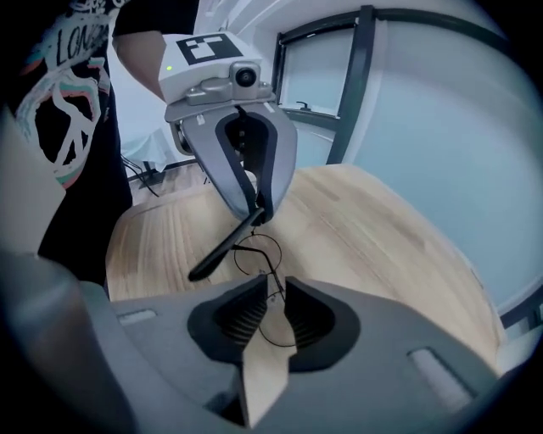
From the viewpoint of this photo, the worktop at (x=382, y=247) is 0.179 meters away.
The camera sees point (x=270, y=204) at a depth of 0.100 meters.
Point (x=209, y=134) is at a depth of 0.101 meters.
